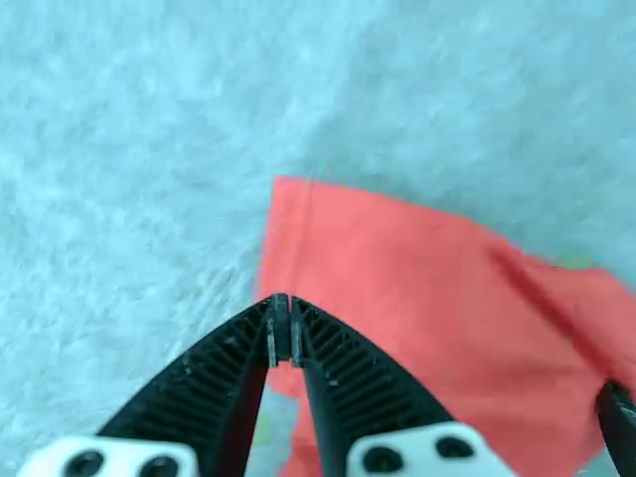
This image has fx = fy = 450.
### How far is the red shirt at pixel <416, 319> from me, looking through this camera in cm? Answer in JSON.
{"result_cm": 22.7}

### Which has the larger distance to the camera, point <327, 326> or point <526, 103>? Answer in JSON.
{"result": "point <526, 103>"}

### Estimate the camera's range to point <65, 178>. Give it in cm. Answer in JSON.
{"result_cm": 24.9}

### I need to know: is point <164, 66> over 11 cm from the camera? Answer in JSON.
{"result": true}

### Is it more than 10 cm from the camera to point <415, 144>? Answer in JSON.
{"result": true}

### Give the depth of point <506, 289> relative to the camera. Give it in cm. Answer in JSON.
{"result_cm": 22.5}

